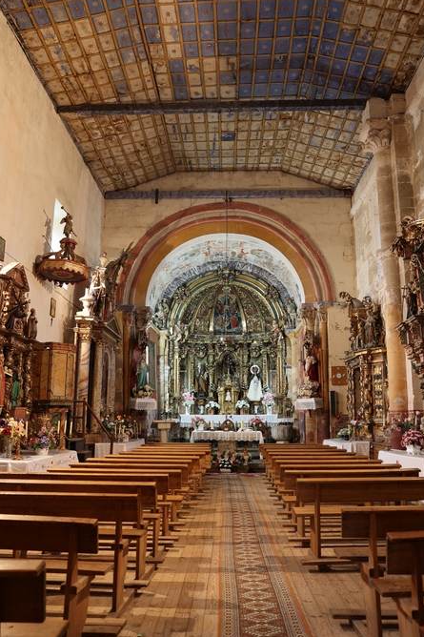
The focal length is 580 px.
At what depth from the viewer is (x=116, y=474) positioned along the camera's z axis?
21.5ft

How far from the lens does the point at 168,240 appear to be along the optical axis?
19715 mm

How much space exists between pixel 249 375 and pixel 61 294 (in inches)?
513

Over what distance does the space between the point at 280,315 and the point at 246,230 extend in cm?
590

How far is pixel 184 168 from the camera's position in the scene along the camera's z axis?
19.6 m

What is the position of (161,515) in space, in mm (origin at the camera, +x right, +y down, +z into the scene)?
(-663, 2586, 7724)

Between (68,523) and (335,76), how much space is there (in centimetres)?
1349

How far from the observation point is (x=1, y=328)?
10.1 metres

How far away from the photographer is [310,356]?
18.3m

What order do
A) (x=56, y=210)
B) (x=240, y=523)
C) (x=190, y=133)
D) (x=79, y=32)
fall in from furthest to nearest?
(x=190, y=133) → (x=56, y=210) → (x=79, y=32) → (x=240, y=523)

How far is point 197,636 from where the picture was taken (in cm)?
409

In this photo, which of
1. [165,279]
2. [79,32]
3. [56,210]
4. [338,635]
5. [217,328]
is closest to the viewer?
[338,635]

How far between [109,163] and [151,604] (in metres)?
14.9

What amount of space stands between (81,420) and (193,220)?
8.33 metres

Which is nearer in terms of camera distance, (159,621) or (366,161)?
(159,621)

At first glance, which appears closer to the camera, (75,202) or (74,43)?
(74,43)

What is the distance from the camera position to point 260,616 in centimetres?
448

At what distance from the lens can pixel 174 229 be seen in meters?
19.7

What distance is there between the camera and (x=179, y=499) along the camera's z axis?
747 centimetres

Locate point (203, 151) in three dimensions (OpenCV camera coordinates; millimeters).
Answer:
(-275, -5393, 18449)

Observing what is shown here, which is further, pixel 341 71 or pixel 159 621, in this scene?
pixel 341 71

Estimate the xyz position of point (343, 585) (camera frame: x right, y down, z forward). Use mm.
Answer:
(1191, 2414, 5296)

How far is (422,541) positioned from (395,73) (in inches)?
497
